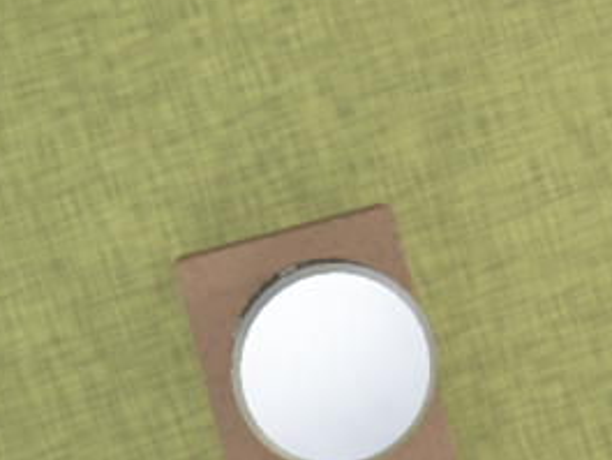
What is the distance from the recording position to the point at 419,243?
0.418 m

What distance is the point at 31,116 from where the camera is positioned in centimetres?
39.8

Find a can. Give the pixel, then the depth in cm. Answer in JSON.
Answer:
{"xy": [333, 364], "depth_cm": 33.7}

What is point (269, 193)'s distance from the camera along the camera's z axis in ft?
1.346

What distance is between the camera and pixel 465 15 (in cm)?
41.4
